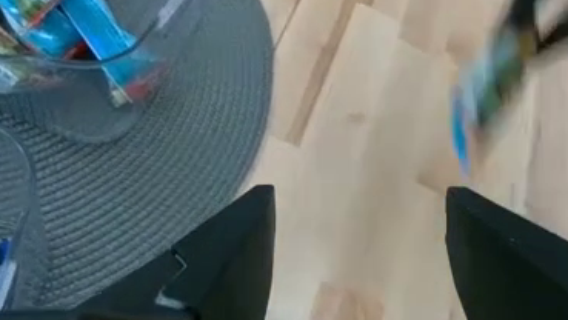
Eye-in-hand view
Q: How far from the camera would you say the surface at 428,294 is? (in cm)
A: It's roughly 32.7 centimeters from the lens.
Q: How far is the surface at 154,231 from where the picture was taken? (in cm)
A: 30.2 centimeters from the camera.
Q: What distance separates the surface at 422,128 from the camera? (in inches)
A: I'd say 15.0 inches.
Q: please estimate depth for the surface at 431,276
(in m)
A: Approximately 0.332 meters.
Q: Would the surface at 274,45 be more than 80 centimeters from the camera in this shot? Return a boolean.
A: False
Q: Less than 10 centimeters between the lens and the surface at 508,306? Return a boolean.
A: True
